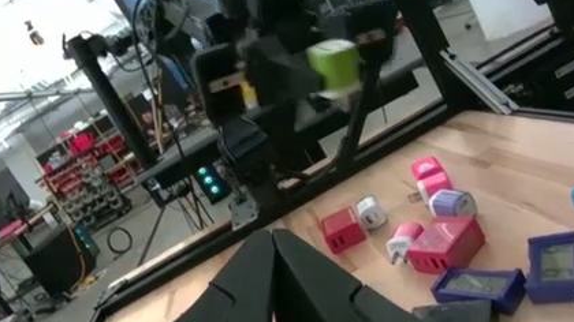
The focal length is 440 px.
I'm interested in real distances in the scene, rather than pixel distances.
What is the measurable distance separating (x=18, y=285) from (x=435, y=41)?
17.163 ft

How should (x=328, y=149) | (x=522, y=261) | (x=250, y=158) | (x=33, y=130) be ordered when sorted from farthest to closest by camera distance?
(x=33, y=130) > (x=328, y=149) > (x=250, y=158) > (x=522, y=261)

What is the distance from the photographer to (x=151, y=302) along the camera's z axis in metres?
0.720

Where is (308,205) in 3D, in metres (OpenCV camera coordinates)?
(0.033, 0.076, 0.762)

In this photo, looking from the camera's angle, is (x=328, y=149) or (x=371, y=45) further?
(x=328, y=149)

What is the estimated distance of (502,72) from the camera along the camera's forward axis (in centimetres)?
79.8

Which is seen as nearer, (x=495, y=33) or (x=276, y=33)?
(x=276, y=33)

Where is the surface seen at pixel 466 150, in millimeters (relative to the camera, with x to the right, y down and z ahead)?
(243, -14, 639)

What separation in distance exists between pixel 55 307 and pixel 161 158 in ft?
13.082

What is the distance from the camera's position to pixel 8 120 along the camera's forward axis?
475.6 centimetres

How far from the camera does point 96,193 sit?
197.97 inches

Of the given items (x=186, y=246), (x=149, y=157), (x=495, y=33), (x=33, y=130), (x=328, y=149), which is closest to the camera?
(x=186, y=246)

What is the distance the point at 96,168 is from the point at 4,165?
103.0cm

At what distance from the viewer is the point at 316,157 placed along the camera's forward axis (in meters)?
1.071

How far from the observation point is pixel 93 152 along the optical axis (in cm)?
501.0

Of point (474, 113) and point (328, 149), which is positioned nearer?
point (474, 113)

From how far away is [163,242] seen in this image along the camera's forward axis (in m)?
4.186

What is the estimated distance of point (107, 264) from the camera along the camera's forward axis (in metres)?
4.624

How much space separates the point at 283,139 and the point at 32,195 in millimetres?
4809

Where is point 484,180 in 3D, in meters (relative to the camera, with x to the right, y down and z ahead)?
(0.226, 0.023, 0.543)

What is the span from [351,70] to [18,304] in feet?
17.335

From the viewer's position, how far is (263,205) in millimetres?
766

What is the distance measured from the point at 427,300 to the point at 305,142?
684mm
